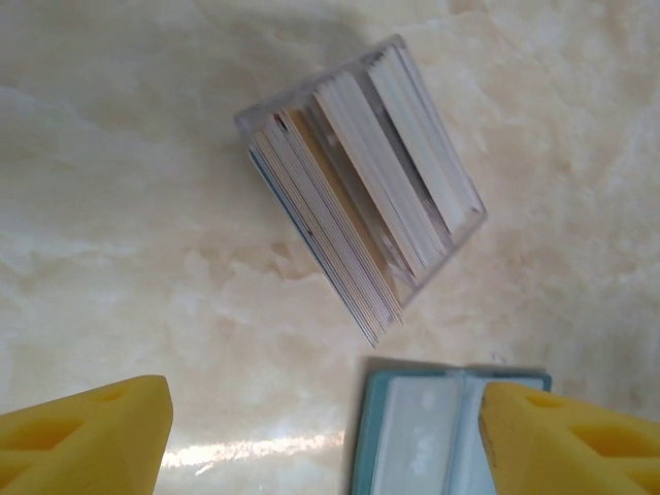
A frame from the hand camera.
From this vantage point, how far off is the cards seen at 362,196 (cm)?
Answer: 16.2 cm
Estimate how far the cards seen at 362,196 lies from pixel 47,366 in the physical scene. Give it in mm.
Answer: 154 mm
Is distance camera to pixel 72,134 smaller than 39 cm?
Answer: yes
